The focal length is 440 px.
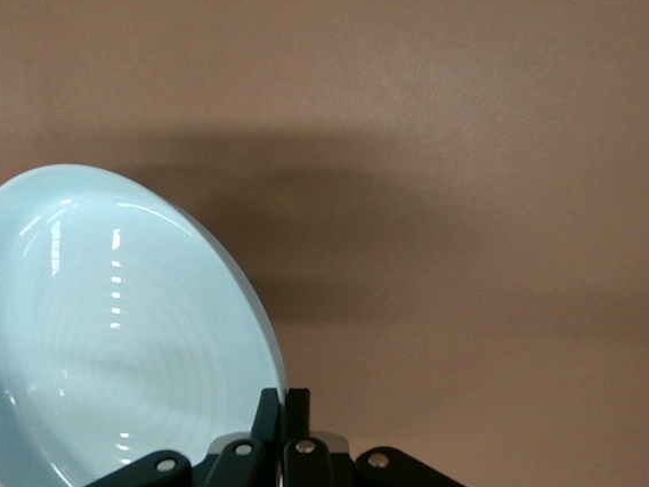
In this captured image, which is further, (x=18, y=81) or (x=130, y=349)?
(x=18, y=81)

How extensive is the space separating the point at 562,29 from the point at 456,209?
11.2 centimetres

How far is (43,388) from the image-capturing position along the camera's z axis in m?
0.186

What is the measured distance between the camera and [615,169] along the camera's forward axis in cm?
26.1

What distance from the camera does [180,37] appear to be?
10.11 inches

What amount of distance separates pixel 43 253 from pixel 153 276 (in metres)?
0.051

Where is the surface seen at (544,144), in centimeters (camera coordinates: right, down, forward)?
(12.8, -5.8, 26.0)

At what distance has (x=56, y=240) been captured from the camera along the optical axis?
0.545 ft

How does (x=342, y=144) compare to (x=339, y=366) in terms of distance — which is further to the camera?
(x=339, y=366)

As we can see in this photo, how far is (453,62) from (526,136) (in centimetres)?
6.0

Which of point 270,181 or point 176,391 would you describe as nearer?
point 176,391

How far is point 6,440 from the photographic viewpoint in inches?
7.40

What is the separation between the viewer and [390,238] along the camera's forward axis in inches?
10.96

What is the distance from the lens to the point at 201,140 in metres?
0.270

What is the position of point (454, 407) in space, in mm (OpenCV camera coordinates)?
(90, 114, 303)

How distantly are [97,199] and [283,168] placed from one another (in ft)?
0.437

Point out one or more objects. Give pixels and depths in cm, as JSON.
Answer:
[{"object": "plate", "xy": [94, 342], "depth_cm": 17.5}]

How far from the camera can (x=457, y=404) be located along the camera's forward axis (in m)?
0.303
